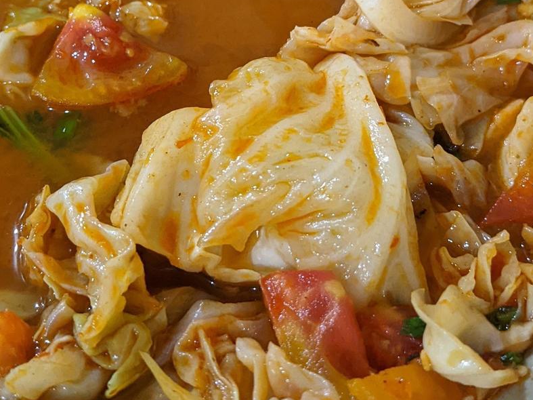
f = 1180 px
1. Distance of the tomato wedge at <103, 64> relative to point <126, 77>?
0.7 centimetres
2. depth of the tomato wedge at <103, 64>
29.3 centimetres
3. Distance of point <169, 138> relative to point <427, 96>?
6.4 centimetres
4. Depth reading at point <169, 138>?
26.4 centimetres
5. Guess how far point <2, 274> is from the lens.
25.8 centimetres
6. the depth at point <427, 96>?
28.5 centimetres
